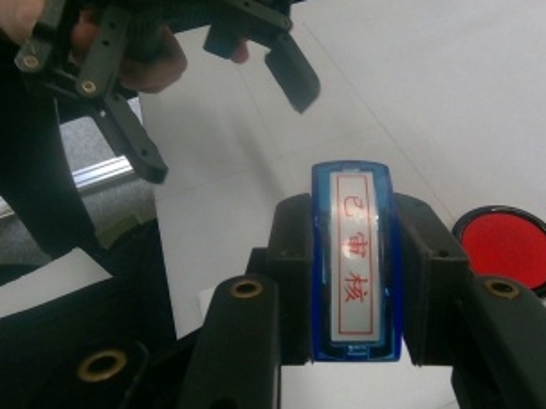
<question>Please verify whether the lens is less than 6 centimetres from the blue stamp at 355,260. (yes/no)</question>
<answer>No.</answer>
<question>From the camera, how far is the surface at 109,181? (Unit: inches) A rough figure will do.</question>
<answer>The camera is 54 inches from the surface at 109,181.</answer>
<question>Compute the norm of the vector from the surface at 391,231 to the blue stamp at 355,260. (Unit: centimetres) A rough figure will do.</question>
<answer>Looks like 1 centimetre.</answer>
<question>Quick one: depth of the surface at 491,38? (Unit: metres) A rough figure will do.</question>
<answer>0.38 metres.</answer>
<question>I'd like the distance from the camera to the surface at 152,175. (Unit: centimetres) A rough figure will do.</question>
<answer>It's roughly 18 centimetres from the lens.</answer>
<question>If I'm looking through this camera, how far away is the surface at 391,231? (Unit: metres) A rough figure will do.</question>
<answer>The camera is 0.09 metres from the surface at 391,231.</answer>
